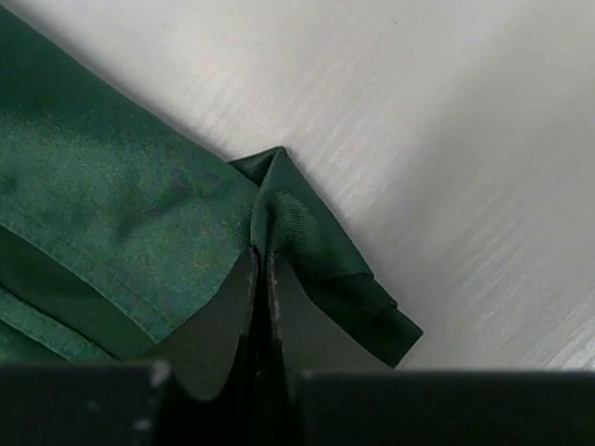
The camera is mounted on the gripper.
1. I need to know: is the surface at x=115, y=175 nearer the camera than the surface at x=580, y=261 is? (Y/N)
N
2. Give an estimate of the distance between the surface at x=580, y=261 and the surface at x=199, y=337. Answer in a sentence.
The distance is about 97 mm.
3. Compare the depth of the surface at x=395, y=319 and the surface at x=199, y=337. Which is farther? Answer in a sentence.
The surface at x=395, y=319 is more distant.
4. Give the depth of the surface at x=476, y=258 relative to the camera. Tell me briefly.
Estimated at 149 mm.
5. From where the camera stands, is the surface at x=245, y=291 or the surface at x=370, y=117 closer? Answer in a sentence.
The surface at x=245, y=291 is nearer the lens.
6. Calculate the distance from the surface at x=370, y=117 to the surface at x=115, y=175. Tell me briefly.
Close to 74 mm.
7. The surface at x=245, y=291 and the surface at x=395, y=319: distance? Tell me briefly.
About 51 mm, straight-line.
